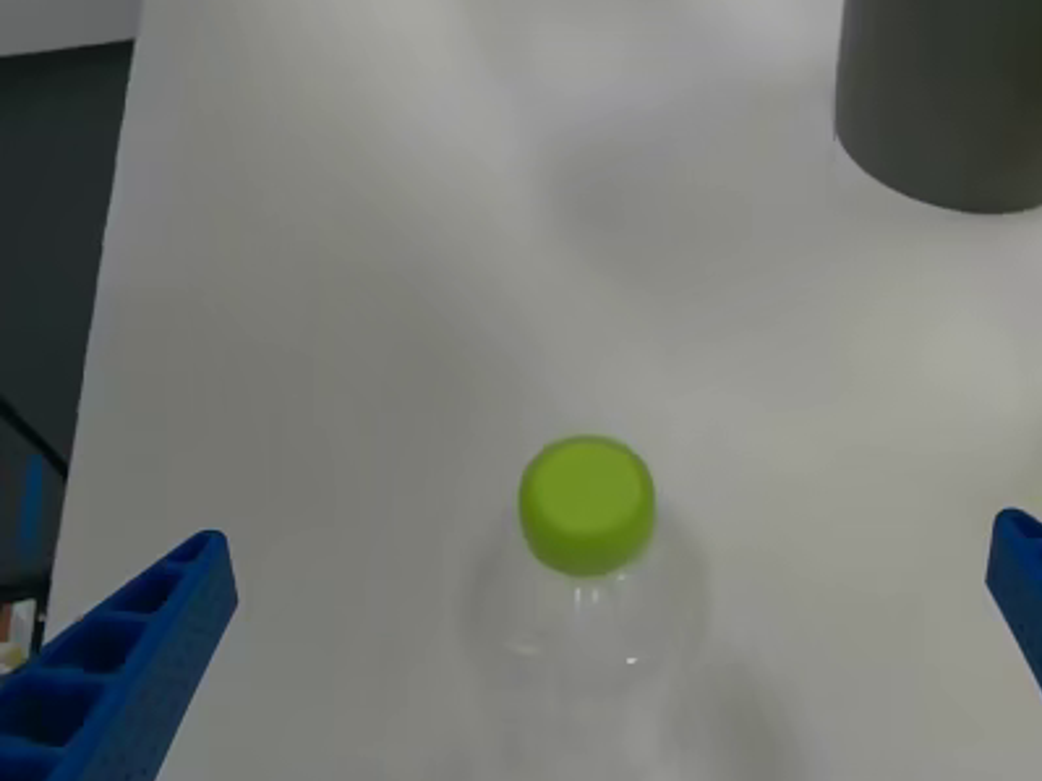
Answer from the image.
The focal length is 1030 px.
**Tell me how wide the lime-green cap is.**
0.031 m wide.

**What is the depth value of the bottle at (586, 638)?**
It's 0.242 m away.

